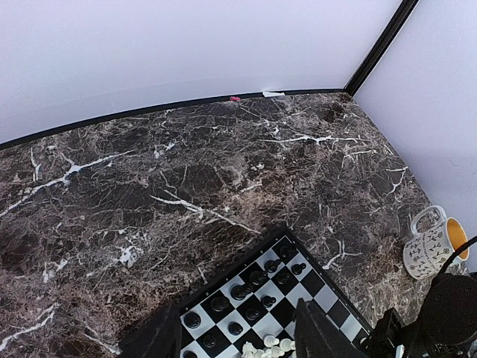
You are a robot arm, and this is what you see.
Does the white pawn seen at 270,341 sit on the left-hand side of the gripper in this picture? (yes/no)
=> no
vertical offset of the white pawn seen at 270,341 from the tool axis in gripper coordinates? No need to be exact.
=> 20cm down
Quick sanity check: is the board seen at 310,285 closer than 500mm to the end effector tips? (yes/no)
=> yes
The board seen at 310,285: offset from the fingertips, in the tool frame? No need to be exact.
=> 11cm right / 18cm down / 18cm forward
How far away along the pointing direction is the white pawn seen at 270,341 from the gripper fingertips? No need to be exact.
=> 10cm
